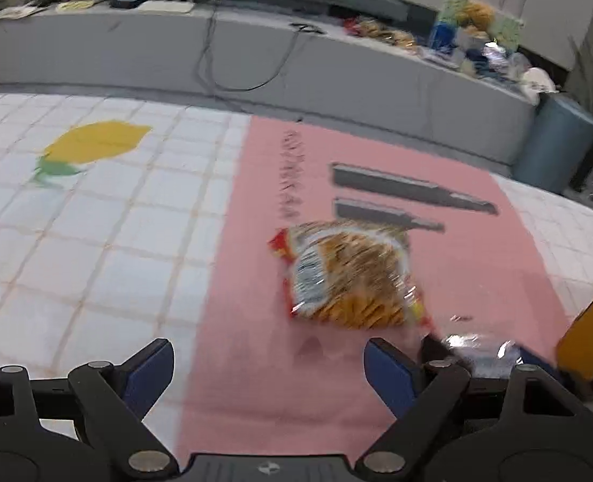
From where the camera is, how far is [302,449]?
0.166m

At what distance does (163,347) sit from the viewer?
12.2 centimetres

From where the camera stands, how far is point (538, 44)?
1.366m

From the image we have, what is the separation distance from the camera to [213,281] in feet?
0.758

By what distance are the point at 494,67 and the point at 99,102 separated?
4.848ft

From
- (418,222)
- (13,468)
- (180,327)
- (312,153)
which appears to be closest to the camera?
(13,468)

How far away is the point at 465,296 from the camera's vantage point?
266 mm

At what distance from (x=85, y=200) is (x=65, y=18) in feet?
4.332

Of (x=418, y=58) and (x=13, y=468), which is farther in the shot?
(x=418, y=58)

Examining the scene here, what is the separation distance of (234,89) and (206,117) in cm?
103.3

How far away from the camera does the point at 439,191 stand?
362mm

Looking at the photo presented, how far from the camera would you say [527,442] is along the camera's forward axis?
0.190 ft

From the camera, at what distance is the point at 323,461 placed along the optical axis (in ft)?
0.199

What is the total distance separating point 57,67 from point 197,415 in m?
1.542

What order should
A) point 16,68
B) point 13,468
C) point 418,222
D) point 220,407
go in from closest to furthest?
1. point 13,468
2. point 220,407
3. point 418,222
4. point 16,68

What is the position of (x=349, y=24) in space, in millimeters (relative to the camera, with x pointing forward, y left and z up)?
(1385, -217, 839)

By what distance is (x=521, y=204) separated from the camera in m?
0.394

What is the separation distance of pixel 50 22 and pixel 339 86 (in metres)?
1.090

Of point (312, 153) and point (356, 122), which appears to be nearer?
point (312, 153)

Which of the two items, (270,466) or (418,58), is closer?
(270,466)

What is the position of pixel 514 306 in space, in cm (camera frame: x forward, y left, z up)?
(26.9, -16.6, -4.8)

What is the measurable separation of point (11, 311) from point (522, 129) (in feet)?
5.456

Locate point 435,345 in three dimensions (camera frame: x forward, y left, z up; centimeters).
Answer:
(21.3, -7.9, -5.8)
